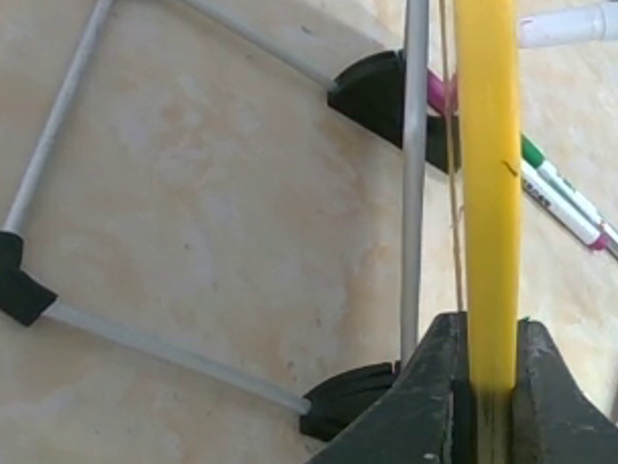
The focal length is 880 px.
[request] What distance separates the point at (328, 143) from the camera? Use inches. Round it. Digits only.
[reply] 14
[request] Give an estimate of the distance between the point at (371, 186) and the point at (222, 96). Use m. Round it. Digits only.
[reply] 0.07
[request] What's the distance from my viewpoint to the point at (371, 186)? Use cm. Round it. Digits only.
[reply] 36
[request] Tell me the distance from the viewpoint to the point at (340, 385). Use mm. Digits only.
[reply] 286
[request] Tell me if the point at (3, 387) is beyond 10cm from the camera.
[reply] yes
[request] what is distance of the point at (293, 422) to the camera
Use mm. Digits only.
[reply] 277
